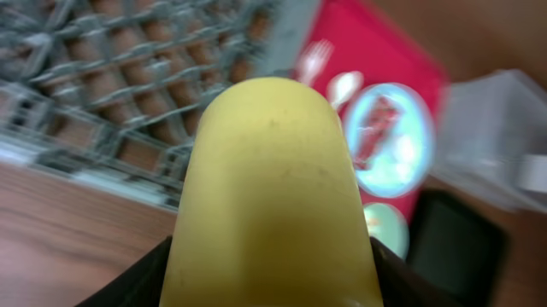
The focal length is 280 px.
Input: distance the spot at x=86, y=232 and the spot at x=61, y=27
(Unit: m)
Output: 0.210 m
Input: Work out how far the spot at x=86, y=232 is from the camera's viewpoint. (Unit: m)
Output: 0.295 m
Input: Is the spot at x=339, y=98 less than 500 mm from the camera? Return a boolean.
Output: True
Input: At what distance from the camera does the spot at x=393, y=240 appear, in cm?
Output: 43.6 cm
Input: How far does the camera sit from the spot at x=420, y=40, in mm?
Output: 492 mm
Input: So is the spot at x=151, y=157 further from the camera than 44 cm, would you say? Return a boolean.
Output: False
